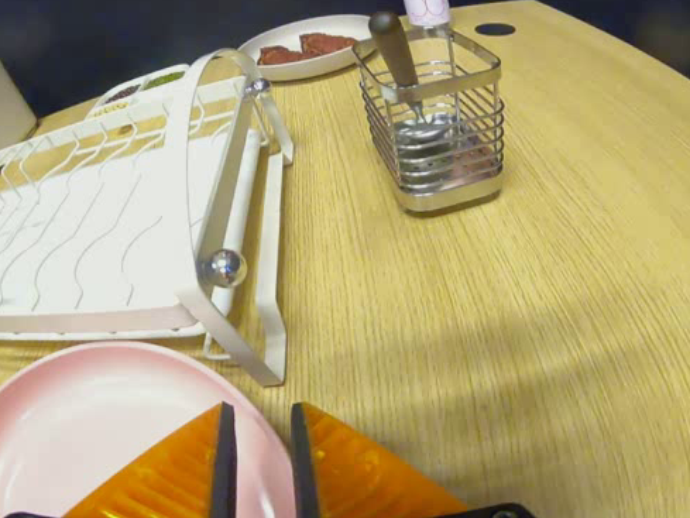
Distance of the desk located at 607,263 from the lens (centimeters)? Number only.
22.4
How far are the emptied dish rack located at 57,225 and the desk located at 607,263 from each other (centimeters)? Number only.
41.8
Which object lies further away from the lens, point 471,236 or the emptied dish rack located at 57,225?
emptied dish rack located at 57,225
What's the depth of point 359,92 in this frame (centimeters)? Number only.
43.2
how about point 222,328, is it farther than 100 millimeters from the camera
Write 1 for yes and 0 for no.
1
